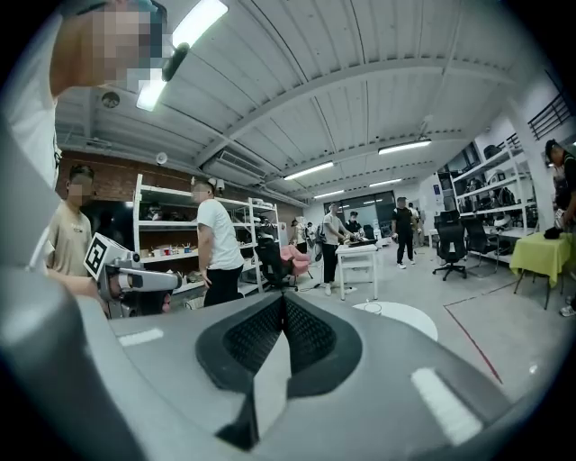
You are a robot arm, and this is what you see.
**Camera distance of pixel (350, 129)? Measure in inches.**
Maybe 102.9 in.

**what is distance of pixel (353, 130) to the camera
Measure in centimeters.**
It's about 263.4 cm away.

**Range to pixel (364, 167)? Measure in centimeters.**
Around 459.8 cm.

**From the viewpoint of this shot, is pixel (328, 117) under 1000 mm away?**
no

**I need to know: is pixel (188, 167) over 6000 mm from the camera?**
no

